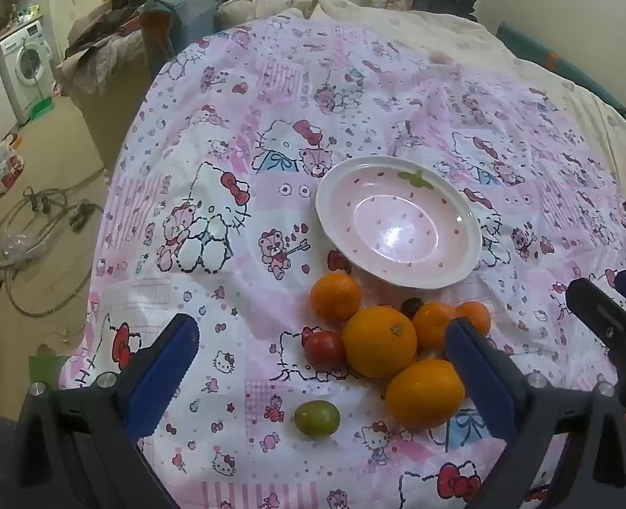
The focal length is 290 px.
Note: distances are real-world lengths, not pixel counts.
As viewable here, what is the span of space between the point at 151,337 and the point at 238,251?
0.362 ft

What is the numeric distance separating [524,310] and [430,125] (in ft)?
1.19

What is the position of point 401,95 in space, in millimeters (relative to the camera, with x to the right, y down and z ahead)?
(172, -308, 489)

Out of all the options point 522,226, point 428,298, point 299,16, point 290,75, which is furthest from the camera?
point 299,16

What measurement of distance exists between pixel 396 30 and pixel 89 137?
1.56 metres

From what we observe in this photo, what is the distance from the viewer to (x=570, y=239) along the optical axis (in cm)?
32.4

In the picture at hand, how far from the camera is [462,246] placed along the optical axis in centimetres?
30.6

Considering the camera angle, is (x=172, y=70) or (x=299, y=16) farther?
(x=299, y=16)

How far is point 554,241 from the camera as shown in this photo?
13.00 inches

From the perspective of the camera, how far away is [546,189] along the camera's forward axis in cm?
37.3

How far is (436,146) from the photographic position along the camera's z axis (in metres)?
0.42

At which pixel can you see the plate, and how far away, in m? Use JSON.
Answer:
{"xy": [462, 223], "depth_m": 0.324}

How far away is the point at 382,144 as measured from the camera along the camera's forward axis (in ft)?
1.27

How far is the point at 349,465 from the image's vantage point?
0.571ft

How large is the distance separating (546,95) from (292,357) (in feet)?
3.37

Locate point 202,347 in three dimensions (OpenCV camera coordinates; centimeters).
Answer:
(-8.8, 7.5, 21.3)

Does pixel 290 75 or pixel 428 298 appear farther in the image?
pixel 290 75

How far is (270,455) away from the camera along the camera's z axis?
17.5cm
